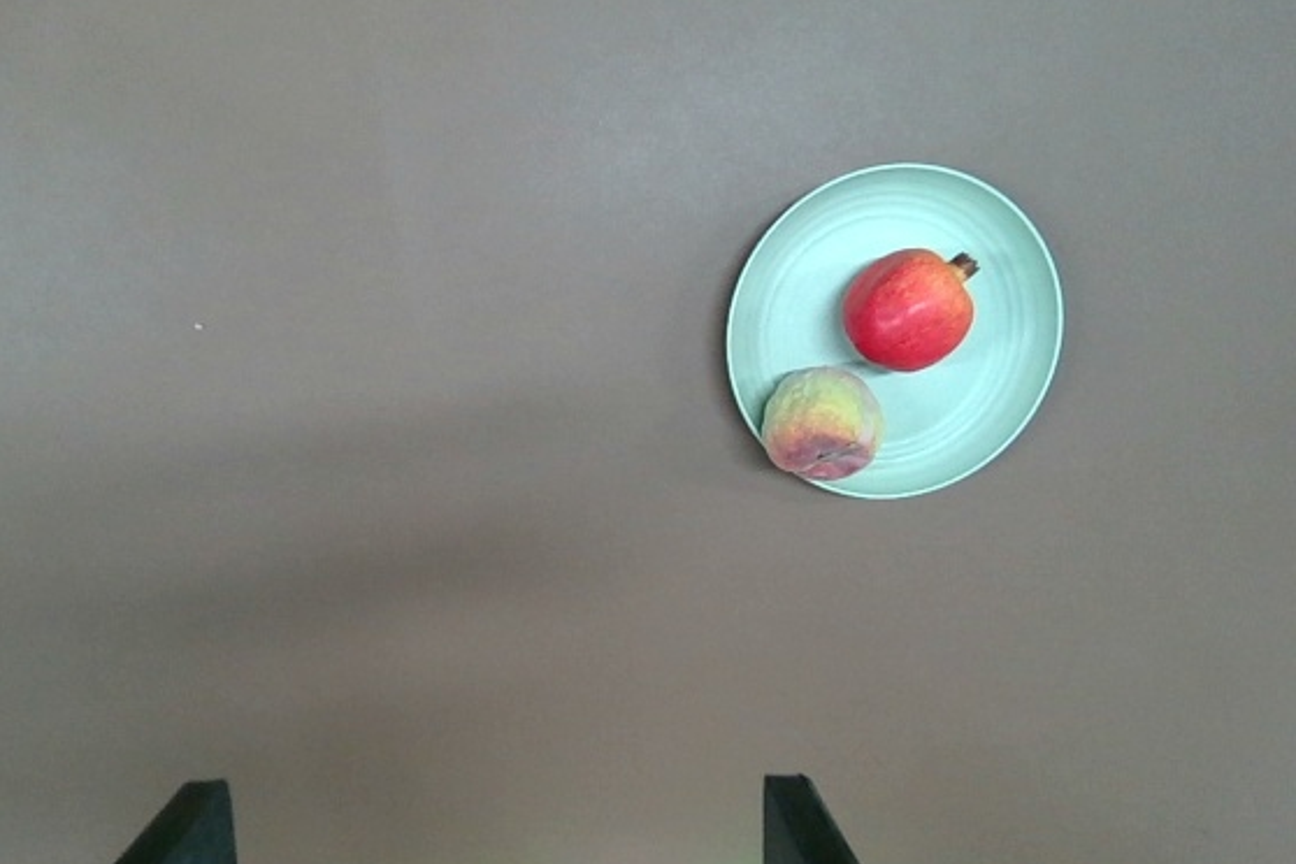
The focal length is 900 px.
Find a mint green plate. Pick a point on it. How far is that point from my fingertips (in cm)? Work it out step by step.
Where the fingertips would meet: pixel (499, 793), depth ≈ 16.4 cm
Mint green plate: pixel (953, 414), depth ≈ 62.8 cm
Ahead = object depth - fingertip depth = 62.8 - 16.4 = 46.4 cm
Right of the fingertips ≈ 28.8 cm
Down from the fingertips ≈ -9.6 cm
Distance = √(ahead² + right² + down²) = √(46.4² + 28.8² + (-9.6)²) = 55.4 cm
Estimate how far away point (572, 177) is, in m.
0.61
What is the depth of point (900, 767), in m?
0.70
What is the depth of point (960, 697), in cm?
68.5
